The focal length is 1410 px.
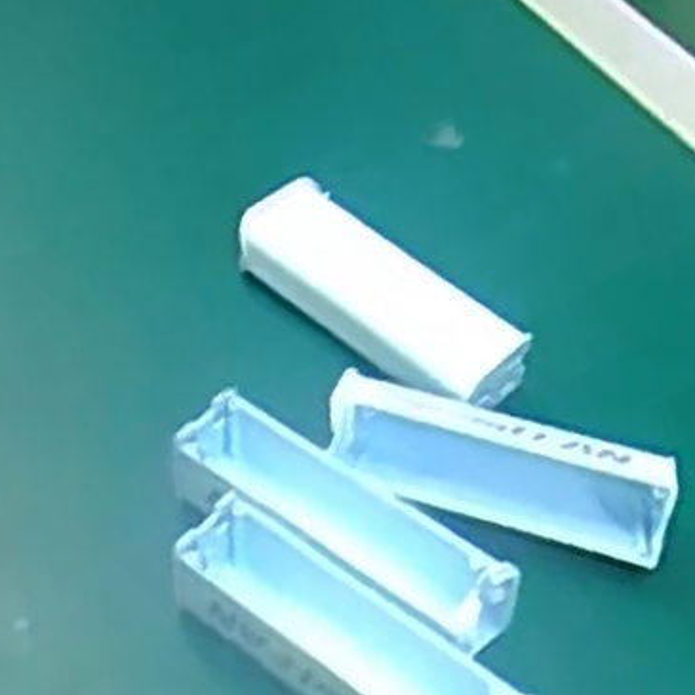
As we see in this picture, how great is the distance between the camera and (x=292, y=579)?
0.395m

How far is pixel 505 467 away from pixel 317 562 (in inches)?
2.68

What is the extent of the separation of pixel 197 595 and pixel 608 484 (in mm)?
123

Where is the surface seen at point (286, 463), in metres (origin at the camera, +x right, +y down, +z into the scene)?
(-0.018, 0.034, 0.419)

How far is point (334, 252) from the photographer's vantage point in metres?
0.485

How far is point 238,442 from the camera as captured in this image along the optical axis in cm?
42.3

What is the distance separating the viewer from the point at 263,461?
422 mm

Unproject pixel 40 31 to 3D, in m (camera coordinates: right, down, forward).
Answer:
(-0.144, -0.149, 0.652)

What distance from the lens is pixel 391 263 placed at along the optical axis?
49.4cm

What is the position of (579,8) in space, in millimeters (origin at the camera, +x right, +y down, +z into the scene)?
(101, -148, 611)

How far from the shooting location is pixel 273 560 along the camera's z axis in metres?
0.395

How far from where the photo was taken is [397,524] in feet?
1.320

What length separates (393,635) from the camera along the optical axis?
383mm

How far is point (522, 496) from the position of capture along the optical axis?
42.9cm
